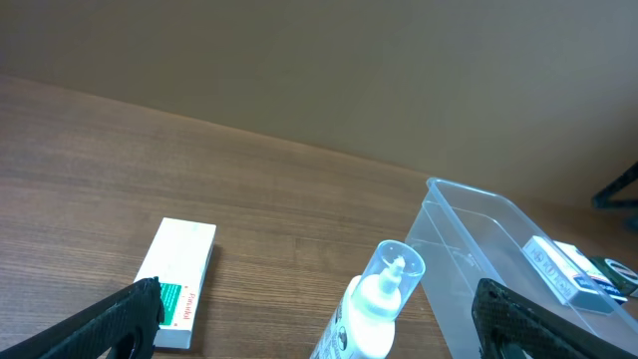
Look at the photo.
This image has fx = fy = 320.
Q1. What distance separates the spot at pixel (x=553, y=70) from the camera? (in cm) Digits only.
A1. 60.7

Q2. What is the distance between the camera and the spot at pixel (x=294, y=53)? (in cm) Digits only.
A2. 53.7

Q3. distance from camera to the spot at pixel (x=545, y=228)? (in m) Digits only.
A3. 0.650

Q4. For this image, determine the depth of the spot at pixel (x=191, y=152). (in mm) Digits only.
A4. 477

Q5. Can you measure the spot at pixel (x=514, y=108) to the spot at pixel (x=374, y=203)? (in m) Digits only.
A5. 0.375

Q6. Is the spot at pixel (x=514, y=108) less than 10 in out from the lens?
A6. No

